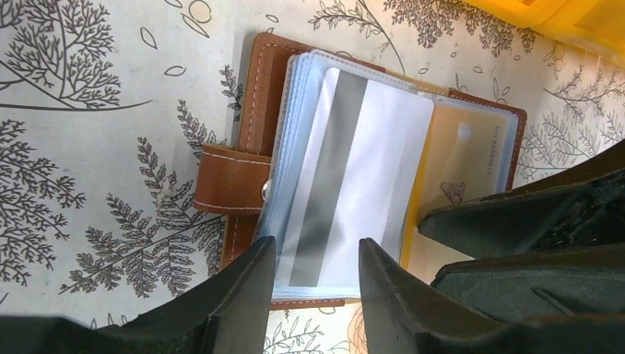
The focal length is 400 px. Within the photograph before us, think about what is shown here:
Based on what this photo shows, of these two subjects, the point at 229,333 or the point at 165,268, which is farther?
the point at 165,268

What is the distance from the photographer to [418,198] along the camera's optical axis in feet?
0.618

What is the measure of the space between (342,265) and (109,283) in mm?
87

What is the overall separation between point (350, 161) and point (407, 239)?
0.194ft

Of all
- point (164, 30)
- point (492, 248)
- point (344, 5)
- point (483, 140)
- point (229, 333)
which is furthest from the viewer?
point (483, 140)

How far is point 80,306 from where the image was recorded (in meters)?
0.127

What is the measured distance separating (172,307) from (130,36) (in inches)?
3.41

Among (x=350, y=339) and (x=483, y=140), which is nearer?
(x=350, y=339)

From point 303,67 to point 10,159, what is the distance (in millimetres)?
92

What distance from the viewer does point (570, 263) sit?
132mm

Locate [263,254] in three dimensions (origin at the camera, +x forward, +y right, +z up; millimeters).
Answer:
(122, -15, -24)

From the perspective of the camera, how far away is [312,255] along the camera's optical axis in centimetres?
15.6

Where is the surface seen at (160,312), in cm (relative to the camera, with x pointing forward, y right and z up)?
(7.8, -3.0, -2.7)

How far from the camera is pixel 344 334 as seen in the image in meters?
0.183

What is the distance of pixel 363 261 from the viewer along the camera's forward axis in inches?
5.03

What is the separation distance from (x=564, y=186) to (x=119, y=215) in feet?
0.568

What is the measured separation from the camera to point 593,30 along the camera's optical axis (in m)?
0.184

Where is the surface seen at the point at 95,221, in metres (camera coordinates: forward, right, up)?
(0.126, -0.069, -0.014)

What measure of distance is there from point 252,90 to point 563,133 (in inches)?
8.33

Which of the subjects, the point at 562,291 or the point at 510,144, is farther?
the point at 510,144

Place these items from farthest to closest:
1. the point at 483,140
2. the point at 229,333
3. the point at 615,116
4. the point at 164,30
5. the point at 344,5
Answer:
the point at 615,116
the point at 483,140
the point at 344,5
the point at 164,30
the point at 229,333

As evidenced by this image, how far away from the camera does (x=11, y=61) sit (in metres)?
0.111

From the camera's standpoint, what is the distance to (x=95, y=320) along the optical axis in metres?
0.129
